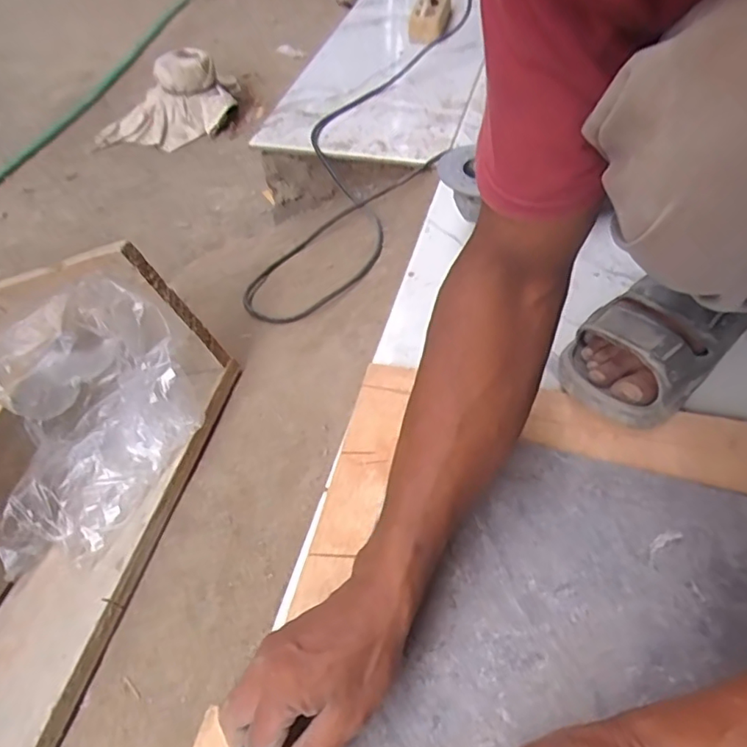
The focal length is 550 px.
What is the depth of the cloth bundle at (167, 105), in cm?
129.9
